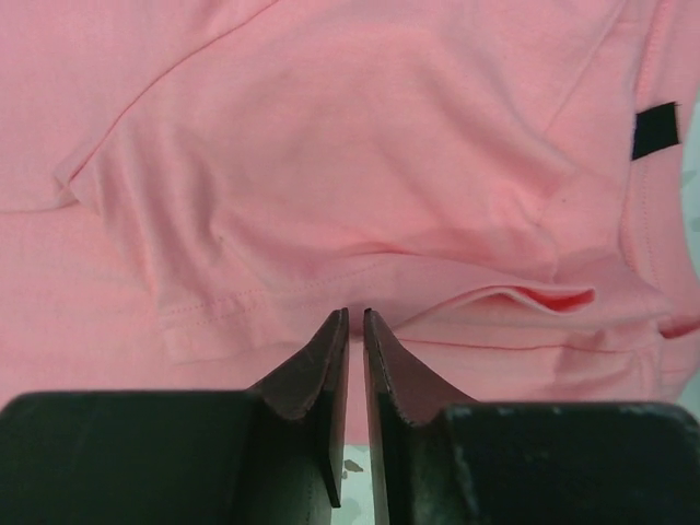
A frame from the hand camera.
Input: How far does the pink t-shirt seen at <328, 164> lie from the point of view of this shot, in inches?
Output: about 6.4 in
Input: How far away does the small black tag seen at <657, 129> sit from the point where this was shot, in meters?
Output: about 0.154 m
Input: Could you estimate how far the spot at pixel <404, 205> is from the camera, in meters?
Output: about 0.166 m
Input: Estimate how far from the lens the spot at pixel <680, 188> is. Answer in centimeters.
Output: about 16.3 cm
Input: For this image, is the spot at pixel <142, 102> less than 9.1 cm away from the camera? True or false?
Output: false
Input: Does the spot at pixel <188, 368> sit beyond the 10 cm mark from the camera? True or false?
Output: true
